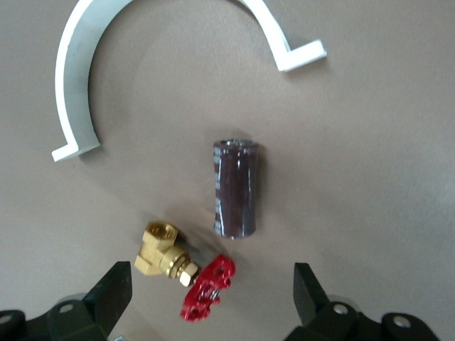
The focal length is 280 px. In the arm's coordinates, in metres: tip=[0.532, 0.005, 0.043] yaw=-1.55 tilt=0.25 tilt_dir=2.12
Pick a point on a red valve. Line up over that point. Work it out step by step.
Red valve: at (214, 278)
Going straight down, the gripper lands at: (222, 256)
Offset right in the image ~ -0.003 m
Offset up in the image ~ -0.010 m
Image right, in the arm's axes = (cos(yaw), sin(yaw)) = (cos(-1.55), sin(-1.55)) = (0.021, -1.000)
Image up, in the arm's axes = (-sin(yaw), cos(yaw)) = (1.000, 0.021)
Move = offset right * image right + offset up * image up = -0.003 * (0.021, -1.000) + (-0.010) * (1.000, 0.021) = (-0.010, 0.003) m
Target = tip + move = (0.532, 0.005) + (-0.010, 0.003) = (0.522, 0.008) m
Length of the move = sqrt((-0.010)**2 + 0.003**2) = 0.010 m
Lined up before the move (within 0.02 m)? 0.010 < 0.02, so yes
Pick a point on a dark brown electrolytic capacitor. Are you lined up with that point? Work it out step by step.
Dark brown electrolytic capacitor: at (234, 155)
Going straight down, the gripper lands at: (222, 256)
Offset right in the image ~ 0.010 m
Offset up in the image ~ 0.071 m
Image right, in the arm's axes = (cos(yaw), sin(yaw)) = (cos(-1.55), sin(-1.55)) = (0.021, -1.000)
Image up, in the arm's axes = (-sin(yaw), cos(yaw)) = (1.000, 0.021)
Move = offset right * image right + offset up * image up = 0.010 * (0.021, -1.000) + 0.071 * (1.000, 0.021) = (0.071, -0.009) m
Target = tip + move = (0.532, 0.005) + (0.071, -0.009) = (0.603, -0.004) m
Length of the move = sqrt(0.071**2 + (-0.009)**2) = 0.072 m
Lined up (within 0.02 m)? 0.072 >= 0.02, so no
